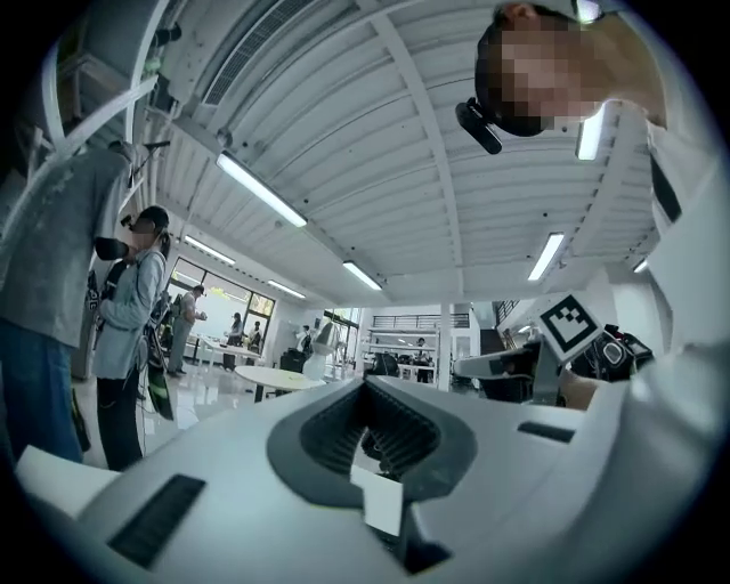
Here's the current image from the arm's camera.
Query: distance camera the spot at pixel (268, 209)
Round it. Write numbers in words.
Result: Two hundred thirty-eight centimetres.
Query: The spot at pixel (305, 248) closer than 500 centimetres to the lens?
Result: Yes.
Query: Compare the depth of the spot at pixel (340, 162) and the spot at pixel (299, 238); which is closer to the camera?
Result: The spot at pixel (340, 162).
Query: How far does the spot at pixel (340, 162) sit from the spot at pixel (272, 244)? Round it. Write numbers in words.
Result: Two hundred thirty-nine centimetres.
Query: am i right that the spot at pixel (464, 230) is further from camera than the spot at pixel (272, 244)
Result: No.
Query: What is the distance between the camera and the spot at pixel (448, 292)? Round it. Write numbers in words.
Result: Four hundred thirty-nine centimetres.
